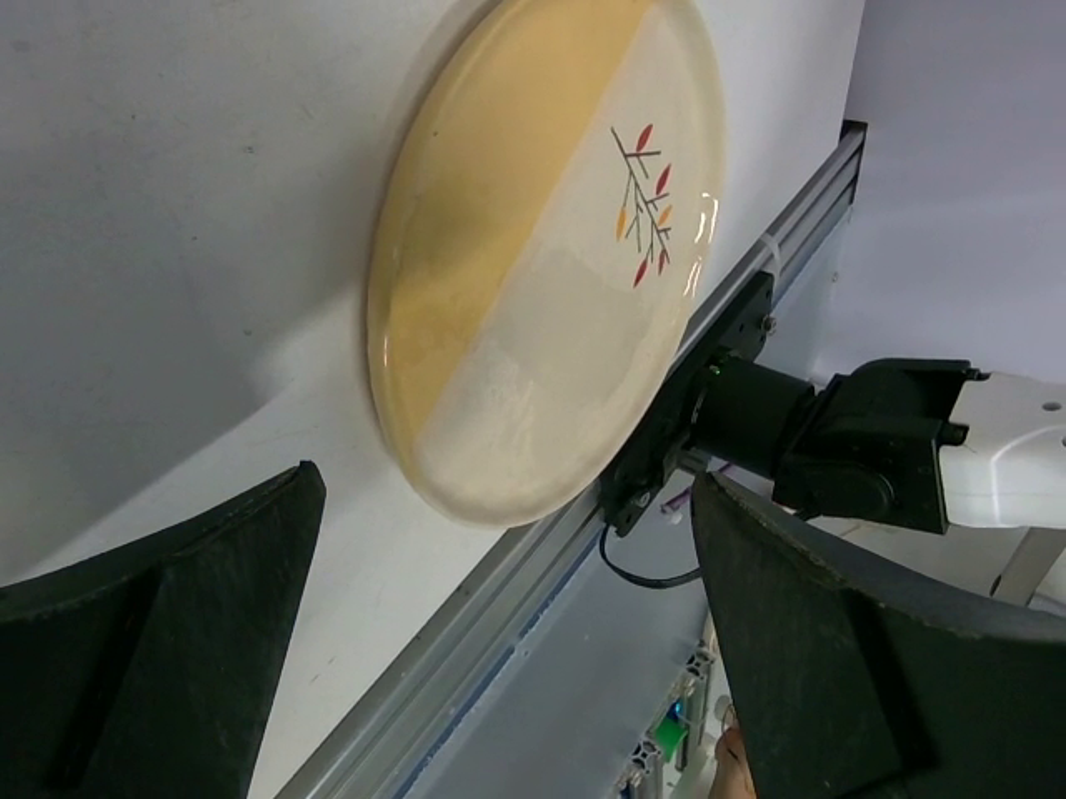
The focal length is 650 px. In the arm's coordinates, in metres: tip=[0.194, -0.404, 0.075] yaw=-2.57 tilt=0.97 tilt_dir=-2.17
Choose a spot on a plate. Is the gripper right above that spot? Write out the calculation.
Plate: pixel (545, 225)
Going straight down, the gripper lands at: (327, 392)
Offset right in the picture ≈ 0.089 m
Offset up in the picture ≈ 0.028 m
Picture right, in the arm's axes = (cos(yaw), sin(yaw)) = (cos(-2.57), sin(-2.57)) = (-0.841, -0.541)
Picture up, in the arm's axes = (-sin(yaw), cos(yaw)) = (0.541, -0.841)
Move = offset right × picture right + offset up × picture up = 0.089 × (-0.841, -0.541) + 0.028 × (0.541, -0.841) = (-0.060, -0.072) m
Target = tip + move = (0.194, -0.404) + (-0.060, -0.072) = (0.134, -0.476) m
Distance to move = √((-0.060)² + (-0.072)²) = 0.094 m
Lined up (within 0.02 m)? 0.094 ≥ 0.02, so no
